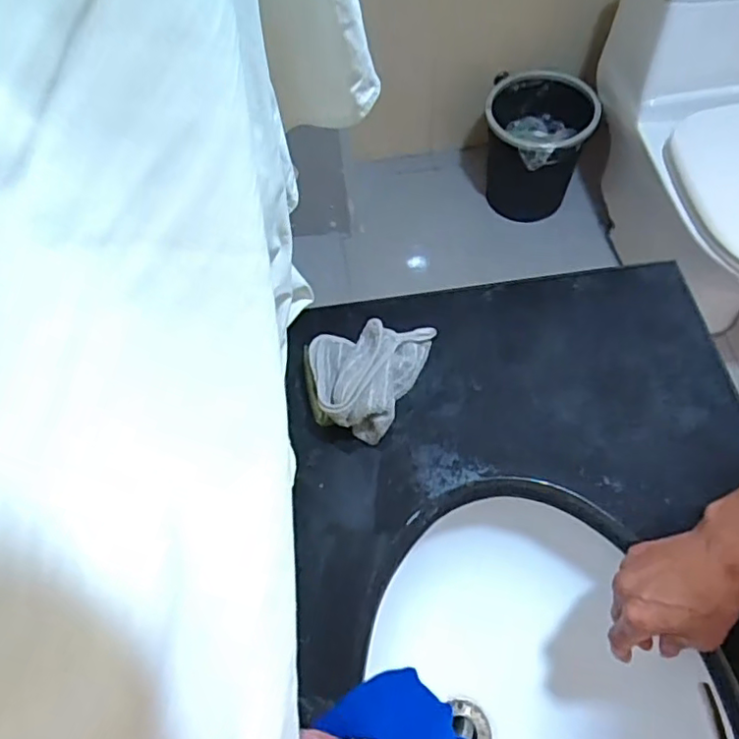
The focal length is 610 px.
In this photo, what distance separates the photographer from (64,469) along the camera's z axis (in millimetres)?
141

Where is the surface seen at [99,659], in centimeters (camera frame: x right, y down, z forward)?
(-5.6, 6.1, 12.7)

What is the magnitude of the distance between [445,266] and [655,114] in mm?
742

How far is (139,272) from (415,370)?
46.7 cm

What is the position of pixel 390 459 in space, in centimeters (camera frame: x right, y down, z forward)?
(2.1, 8.7, 59.0)

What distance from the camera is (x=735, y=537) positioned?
430mm

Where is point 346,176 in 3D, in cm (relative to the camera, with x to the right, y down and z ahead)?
(-6.2, -51.5, 161.8)

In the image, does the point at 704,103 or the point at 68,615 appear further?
the point at 704,103

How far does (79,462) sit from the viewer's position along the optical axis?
0.145 m

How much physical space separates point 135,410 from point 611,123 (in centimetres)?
159.4

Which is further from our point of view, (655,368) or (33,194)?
(655,368)

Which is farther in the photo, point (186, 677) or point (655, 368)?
point (655, 368)

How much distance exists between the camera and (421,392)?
2.039 feet

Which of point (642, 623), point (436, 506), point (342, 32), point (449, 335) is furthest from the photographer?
point (449, 335)

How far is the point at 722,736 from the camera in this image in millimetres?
502

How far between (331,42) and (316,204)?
129.7 centimetres

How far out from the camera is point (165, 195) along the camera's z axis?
159mm

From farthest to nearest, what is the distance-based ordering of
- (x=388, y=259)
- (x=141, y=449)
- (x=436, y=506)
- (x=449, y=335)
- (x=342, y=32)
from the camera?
(x=388, y=259), (x=449, y=335), (x=436, y=506), (x=342, y=32), (x=141, y=449)

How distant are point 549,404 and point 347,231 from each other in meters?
1.259

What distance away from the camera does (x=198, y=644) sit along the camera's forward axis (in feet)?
0.603

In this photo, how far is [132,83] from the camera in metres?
0.143

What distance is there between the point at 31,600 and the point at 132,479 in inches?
1.66

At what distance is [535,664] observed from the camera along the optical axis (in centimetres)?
62.4
